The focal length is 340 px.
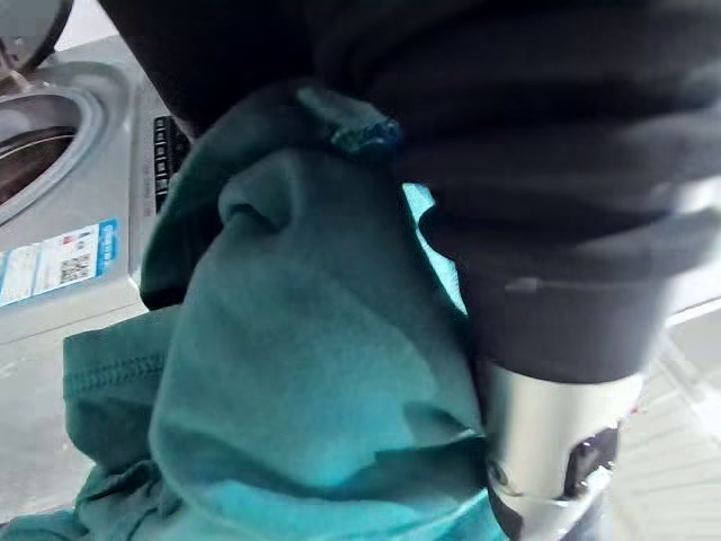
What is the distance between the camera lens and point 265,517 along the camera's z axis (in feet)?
0.249

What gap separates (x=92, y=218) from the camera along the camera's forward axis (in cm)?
29.5

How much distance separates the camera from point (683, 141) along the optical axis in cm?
4.5

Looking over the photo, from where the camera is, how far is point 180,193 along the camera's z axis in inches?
3.90

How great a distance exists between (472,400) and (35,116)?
0.712m

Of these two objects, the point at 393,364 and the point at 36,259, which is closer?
the point at 393,364

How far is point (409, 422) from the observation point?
0.079 meters

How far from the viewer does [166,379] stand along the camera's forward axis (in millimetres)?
83

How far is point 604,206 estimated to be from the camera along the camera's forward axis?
0.159 ft

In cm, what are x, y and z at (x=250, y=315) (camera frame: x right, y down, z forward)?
(-2.6, 0.7, 7.4)

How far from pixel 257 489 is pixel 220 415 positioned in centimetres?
1.8

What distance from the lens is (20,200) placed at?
12.88 inches

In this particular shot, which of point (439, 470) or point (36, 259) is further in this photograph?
point (36, 259)

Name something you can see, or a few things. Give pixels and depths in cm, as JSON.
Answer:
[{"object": "sticker", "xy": [56, 263], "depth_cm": 27.1}]

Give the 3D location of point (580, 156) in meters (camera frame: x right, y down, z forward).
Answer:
(0.029, -0.017, 0.046)

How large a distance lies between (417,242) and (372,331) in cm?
2.2

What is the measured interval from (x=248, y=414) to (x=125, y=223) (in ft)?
0.925

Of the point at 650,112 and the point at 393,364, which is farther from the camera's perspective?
the point at 393,364
